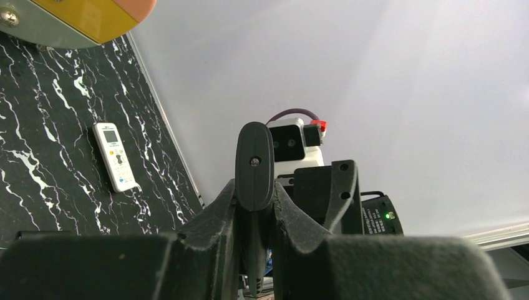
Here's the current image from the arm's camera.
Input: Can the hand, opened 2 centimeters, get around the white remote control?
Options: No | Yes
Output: No
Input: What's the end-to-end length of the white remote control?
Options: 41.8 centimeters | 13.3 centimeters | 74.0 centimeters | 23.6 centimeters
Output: 13.3 centimeters
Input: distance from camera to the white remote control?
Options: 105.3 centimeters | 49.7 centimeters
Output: 49.7 centimeters
